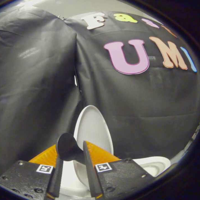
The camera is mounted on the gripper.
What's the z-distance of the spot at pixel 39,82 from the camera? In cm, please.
25.7 cm.
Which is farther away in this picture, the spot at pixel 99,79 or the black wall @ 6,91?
The spot at pixel 99,79.
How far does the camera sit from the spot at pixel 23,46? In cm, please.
20.5 cm.
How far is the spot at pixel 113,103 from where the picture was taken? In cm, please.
56.7 cm.
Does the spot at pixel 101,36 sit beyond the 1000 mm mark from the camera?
Nope.
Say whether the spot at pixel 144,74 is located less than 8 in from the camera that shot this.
Nope.
